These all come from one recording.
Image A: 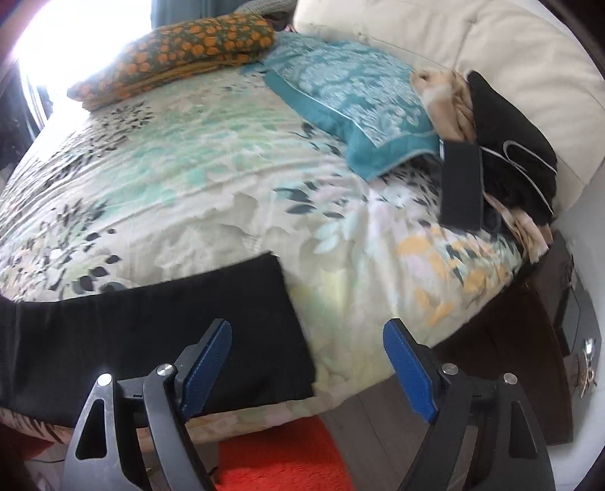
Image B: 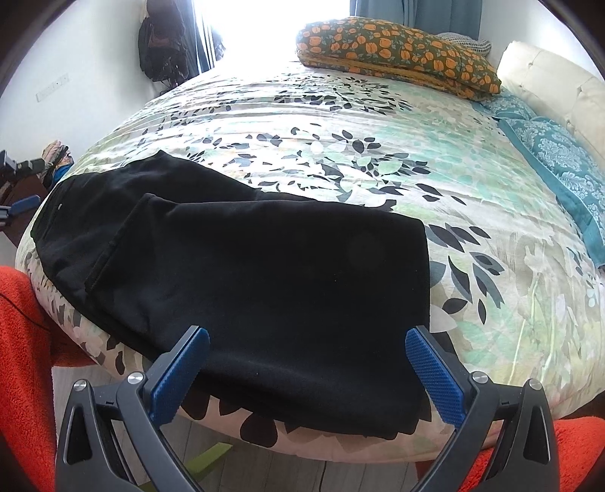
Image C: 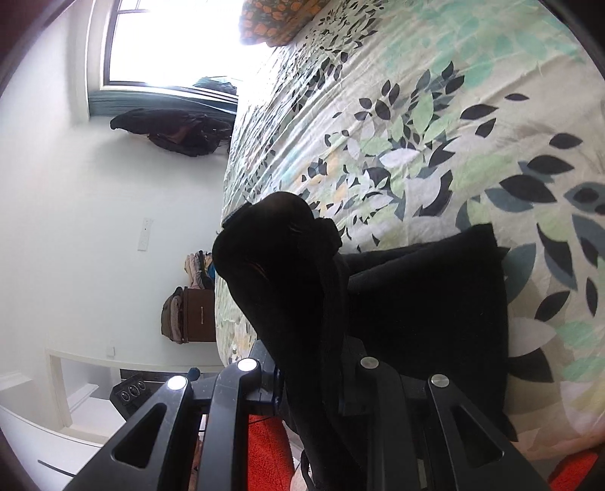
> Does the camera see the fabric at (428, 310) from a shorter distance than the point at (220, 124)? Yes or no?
Yes
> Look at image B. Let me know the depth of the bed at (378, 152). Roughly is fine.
13 inches
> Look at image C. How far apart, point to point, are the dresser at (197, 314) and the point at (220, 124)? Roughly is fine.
80 inches
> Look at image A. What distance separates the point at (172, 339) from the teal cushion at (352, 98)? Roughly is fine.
18 inches
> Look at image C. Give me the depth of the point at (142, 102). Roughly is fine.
66 inches
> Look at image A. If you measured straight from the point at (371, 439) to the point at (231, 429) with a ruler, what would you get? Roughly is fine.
25 inches
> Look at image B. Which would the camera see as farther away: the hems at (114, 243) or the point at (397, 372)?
The hems at (114, 243)
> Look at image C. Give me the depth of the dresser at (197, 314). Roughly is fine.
61 inches
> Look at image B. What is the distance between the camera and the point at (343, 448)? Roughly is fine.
5 inches
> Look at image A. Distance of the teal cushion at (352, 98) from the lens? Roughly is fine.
14 inches
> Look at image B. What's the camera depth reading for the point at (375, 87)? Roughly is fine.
25 inches
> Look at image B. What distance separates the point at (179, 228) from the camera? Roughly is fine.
8 inches
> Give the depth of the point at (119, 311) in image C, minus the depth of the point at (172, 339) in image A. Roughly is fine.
54 inches
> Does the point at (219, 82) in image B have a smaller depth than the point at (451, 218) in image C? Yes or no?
No
